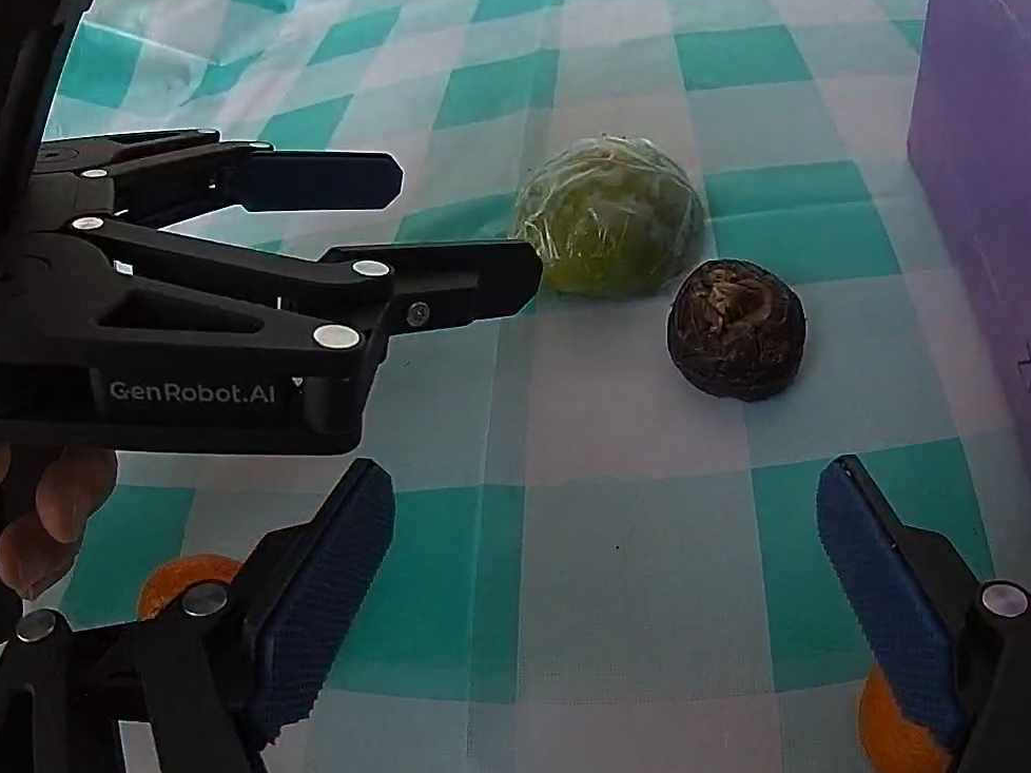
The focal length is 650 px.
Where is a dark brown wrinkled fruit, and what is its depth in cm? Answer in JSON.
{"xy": [734, 326], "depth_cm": 15.7}
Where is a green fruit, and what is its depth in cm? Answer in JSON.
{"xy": [610, 216], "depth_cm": 17.6}
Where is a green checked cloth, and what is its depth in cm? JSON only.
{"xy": [576, 740], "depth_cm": 11.6}
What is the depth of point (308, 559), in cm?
7.9
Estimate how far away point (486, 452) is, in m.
0.168
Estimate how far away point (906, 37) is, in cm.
27.3
